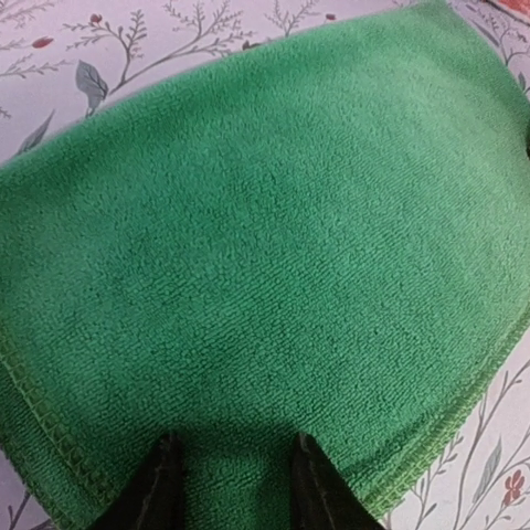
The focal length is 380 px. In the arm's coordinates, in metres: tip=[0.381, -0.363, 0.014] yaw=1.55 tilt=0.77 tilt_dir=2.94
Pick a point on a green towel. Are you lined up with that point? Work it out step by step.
Green towel: at (310, 236)
Where the gripper would land if lowered vertically: (236, 450)
Gap right in the image ≈ 0.021 m
Gap up in the image ≈ 0.060 m
Image right, in the arm's axes = (cos(yaw), sin(yaw)) = (cos(1.55), sin(1.55)) = (0.021, 1.000)
Image up, in the arm's axes = (-sin(yaw), cos(yaw)) = (-1.000, 0.021)
Move = gap right × image right + gap up × image up = 0.021 × (0.021, 1.000) + 0.060 × (-1.000, 0.021) = (-0.060, 0.022) m
New position = tip + move = (0.381, -0.363) + (-0.060, 0.022) = (0.321, -0.341) m
Distance to move = √((-0.060)² + 0.022²) = 0.064 m
Lined up (within 0.02 m)? 0.064 ≥ 0.02, so no
